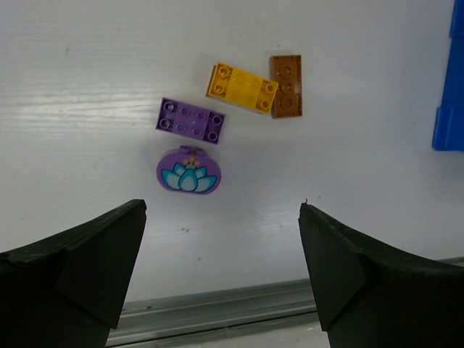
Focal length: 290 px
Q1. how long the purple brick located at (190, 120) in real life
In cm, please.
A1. 6.1 cm.

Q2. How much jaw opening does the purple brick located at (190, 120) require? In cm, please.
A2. 3.1 cm.

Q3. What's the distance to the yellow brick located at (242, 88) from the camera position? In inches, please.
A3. 10.7 in.

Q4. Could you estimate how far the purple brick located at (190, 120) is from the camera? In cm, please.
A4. 27.7 cm.

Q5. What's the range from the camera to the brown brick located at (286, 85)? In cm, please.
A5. 30.1 cm.

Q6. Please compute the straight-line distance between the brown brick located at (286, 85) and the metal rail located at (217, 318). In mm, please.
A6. 290 mm.

